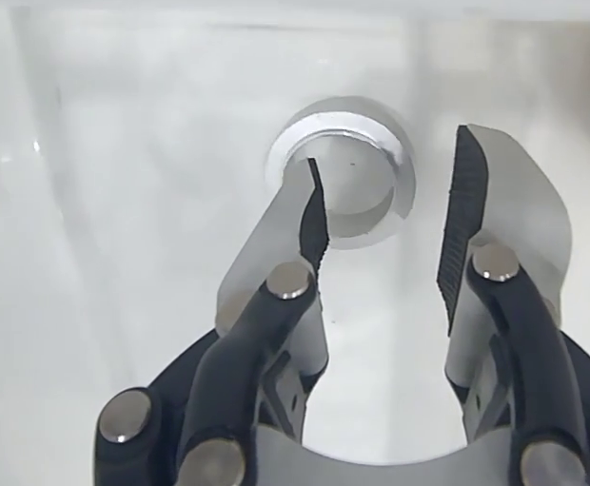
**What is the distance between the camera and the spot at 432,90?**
Measured from the camera, the spot at 432,90 is 14.1 cm away.

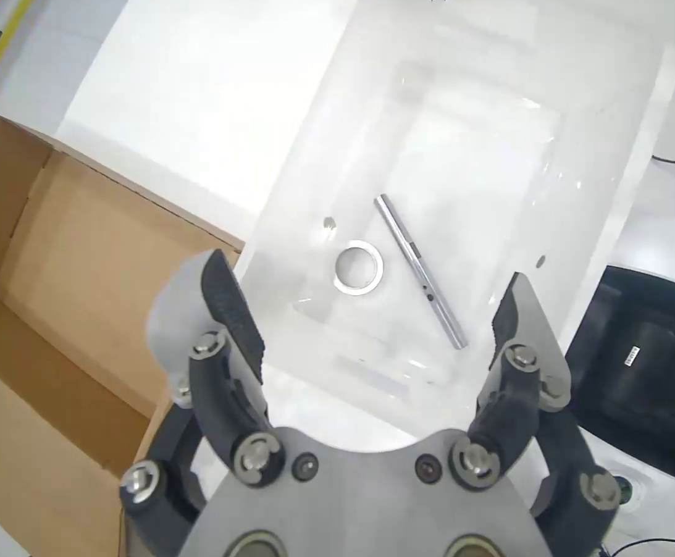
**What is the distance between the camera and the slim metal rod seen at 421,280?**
Measured from the camera, the slim metal rod seen at 421,280 is 25.9 cm away.

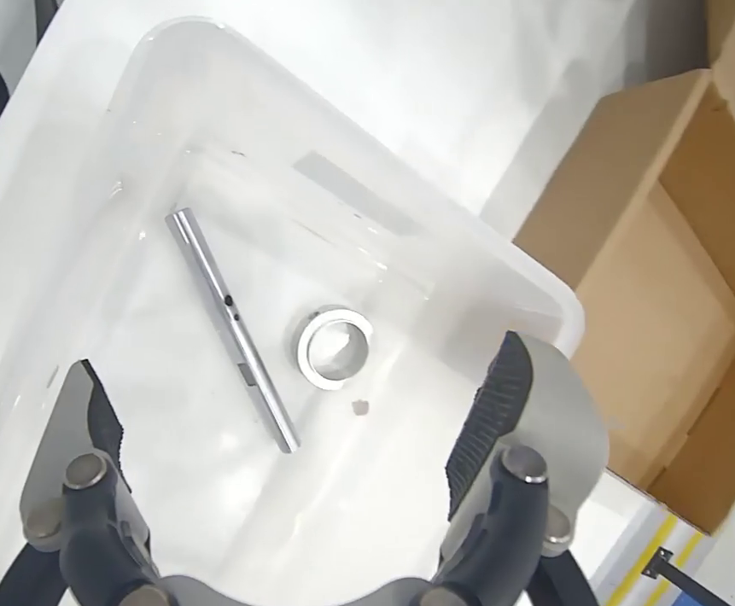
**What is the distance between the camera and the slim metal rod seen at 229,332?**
Measured from the camera, the slim metal rod seen at 229,332 is 22.4 cm away.

